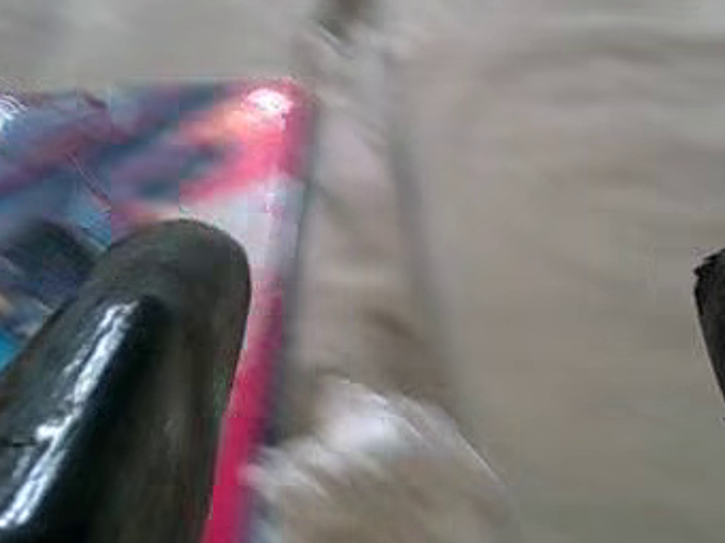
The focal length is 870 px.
[request] How far off is point (404, 443) from whoever took this picture? Measure in cm. Just the number.
[reply] 18.8
[request] Depth to point (248, 282), please. Measure in cm. Just the number.
[reply] 11.0
[request] Depth of point (723, 145) from the viewer? Measure in cm. Just the number.
[reply] 32.9
[request] What is the depth value of point (43, 292)? Measure in cm. Just the number.
[reply] 29.0
[request] What distance is point (506, 452) from the camera at? Measure in cm. Just the number.
[reply] 25.4
